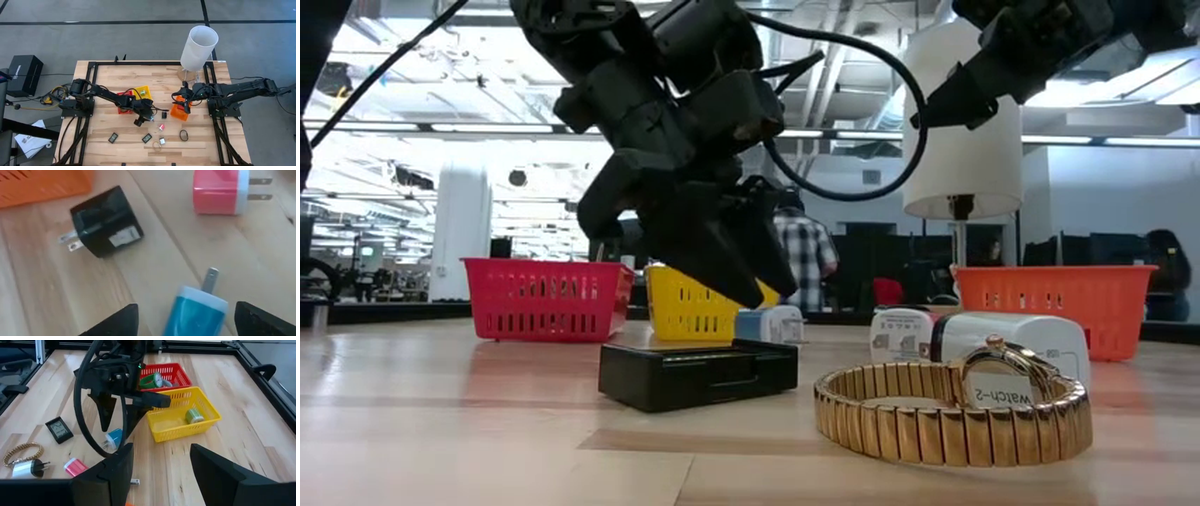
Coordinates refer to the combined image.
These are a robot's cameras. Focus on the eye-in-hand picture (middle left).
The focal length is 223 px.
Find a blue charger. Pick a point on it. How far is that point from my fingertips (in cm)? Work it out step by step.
Where the fingertips would meet: pixel (190, 313), depth ≈ 11.0 cm
Blue charger: pixel (193, 322), depth ≈ 11.2 cm
Forward = object depth − fingertip depth = 11.2 − 11.0 = 0.2 cm
Right of the fingertips ≈ 0.2 cm
Down from the fingertips ≈ 0.5 cm
Distance = √(forward² + right² + down²) = √(0.2² + 0.2² + 0.5²) = 0.6 cm
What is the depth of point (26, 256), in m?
0.179
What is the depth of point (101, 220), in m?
0.139
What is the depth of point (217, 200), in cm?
14.4
